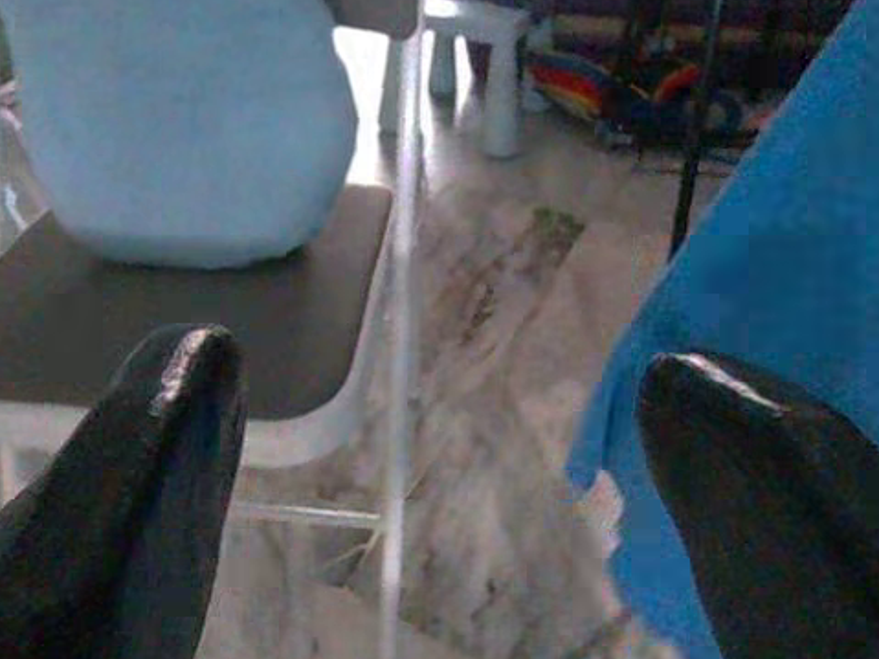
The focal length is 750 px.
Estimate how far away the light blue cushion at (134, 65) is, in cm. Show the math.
Actual size ≈ 25.5 cm
Edge pixels: (21, 90), (331, 22)
Apparent size = √((331 - 21)² + (90 - 22)²) = 317 px
Distance = focal length · actual size / apparent size = 750 · 25.5 / 317 = 60.3 cm
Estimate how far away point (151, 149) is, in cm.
61.1
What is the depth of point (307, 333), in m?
0.60
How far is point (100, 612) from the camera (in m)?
0.06
